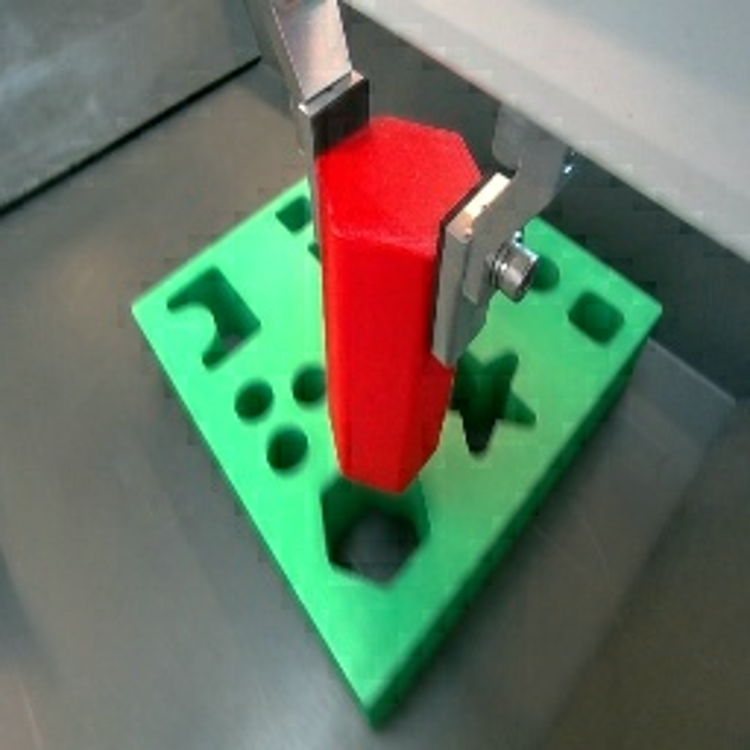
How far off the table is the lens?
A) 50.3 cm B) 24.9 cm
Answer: B
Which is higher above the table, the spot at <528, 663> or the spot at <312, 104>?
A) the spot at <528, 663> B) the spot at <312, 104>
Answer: B
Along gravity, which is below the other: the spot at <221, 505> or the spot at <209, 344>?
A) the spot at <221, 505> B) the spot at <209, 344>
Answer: A
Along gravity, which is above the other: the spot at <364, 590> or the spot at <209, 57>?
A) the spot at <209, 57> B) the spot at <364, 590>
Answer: B
